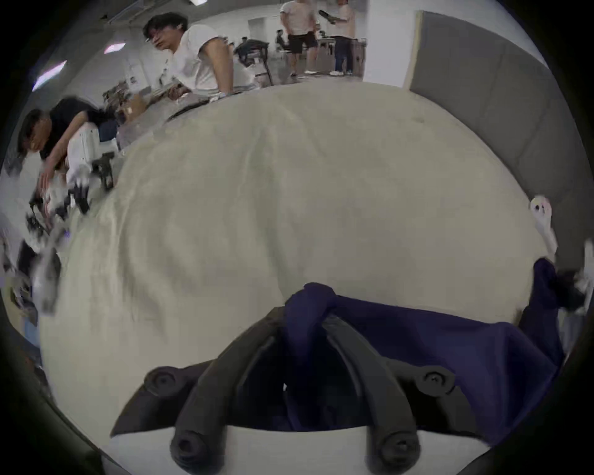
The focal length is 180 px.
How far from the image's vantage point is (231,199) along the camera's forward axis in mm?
180

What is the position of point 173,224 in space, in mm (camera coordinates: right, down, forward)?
(-143, -16, 170)

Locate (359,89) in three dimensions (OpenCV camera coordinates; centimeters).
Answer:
(18.7, -45.0, 38.4)

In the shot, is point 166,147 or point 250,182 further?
point 166,147

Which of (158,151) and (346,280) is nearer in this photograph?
(346,280)

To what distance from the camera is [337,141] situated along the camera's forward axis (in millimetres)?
223

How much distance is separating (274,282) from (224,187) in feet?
0.420

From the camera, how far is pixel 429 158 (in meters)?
0.207

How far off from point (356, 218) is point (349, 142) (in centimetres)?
13.5

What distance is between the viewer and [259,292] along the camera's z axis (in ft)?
0.436

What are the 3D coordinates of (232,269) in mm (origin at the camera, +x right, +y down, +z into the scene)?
(-56, 27, 143)

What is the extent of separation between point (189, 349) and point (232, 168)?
207 mm

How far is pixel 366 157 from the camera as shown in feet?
0.670

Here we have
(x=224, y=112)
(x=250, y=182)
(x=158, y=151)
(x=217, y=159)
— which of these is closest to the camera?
(x=250, y=182)

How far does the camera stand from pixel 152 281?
13.9 centimetres

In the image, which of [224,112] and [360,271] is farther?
[224,112]

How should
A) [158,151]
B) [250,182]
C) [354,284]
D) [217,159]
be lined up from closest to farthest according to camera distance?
1. [354,284]
2. [250,182]
3. [217,159]
4. [158,151]

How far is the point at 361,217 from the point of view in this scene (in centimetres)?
16.0

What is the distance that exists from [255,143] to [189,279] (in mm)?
202

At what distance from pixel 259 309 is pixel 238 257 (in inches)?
1.94

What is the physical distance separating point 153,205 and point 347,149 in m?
0.278

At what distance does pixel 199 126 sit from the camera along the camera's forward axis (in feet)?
0.985

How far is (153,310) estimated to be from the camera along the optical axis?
125mm
